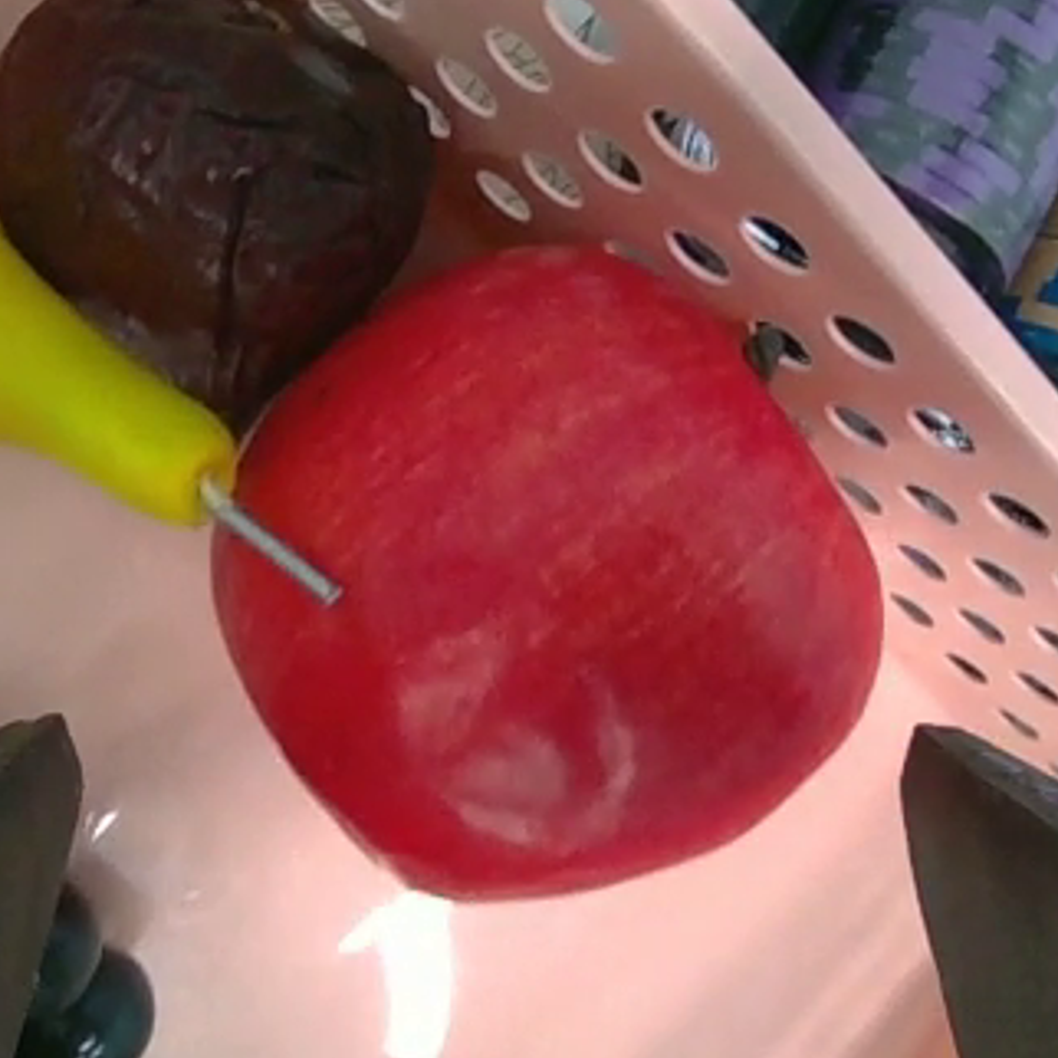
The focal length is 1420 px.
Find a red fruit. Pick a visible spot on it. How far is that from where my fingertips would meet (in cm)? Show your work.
Where the fingertips would meet: pixel (482, 758), depth ≈ 14.9 cm
Red fruit: pixel (579, 678), depth ≈ 15.3 cm
Forward = object depth - fingertip depth = 15.3 - 14.9 = 0.4 cm
Right of the fingertips ≈ 1.0 cm
Down from the fingertips ≈ -0.8 cm
Straight-line distance = √(forward² + right² + down²) = √(0.4² + 1.0² + (-0.8)²) = 1.3 cm
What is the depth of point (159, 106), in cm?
15.3
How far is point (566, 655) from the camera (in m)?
0.153
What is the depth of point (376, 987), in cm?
21.9
